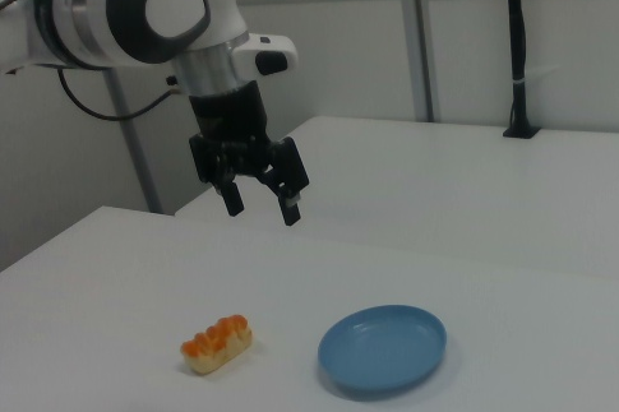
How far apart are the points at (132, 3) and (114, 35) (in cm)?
3.2
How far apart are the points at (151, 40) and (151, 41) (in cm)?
0.1
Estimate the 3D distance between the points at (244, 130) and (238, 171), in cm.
6.9
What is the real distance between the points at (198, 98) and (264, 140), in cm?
8.3
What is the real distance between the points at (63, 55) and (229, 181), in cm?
24.7
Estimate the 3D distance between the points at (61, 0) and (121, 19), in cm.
7.0
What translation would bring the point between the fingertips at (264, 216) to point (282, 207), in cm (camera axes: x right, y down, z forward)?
2.9, -0.6, -4.5
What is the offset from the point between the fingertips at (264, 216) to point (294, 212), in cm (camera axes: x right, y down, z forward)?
4.2, 0.0, -4.2
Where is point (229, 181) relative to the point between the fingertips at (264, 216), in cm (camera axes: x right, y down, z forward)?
-4.4, -4.2, 0.2
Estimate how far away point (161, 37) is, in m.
0.703
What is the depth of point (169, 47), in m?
0.717
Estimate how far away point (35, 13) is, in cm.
71.9
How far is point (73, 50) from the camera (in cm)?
72.5
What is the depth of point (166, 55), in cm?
72.6
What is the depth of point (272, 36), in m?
0.845
